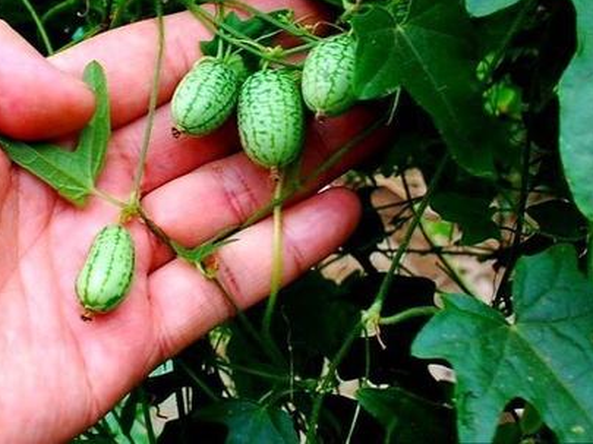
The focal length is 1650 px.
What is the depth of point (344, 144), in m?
0.516
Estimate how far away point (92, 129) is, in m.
0.519
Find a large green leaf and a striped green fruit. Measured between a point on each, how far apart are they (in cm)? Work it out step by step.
Large green leaf: pixel (429, 69), depth: about 45.8 cm
Striped green fruit: pixel (271, 117), depth: about 48.3 cm
Difference in the image plane: about 4.5 cm
Depth difference = 48.3 - 45.8 = 2.5 cm
Distance = sqrt(difference in the image plane^2 + depth difference^2) = sqrt(4.5^2 + 2.5^2) = 5.1 cm
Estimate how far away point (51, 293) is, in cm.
51.2
